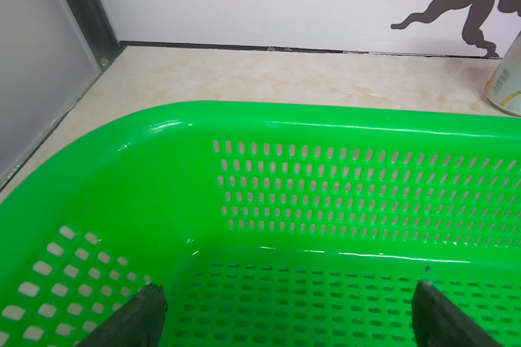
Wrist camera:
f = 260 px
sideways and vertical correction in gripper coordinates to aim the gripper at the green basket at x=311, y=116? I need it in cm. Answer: The gripper should go 1.6 centimeters right and 4.0 centimeters up.
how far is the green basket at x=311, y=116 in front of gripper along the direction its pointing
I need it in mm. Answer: About 74 millimeters along the axis.
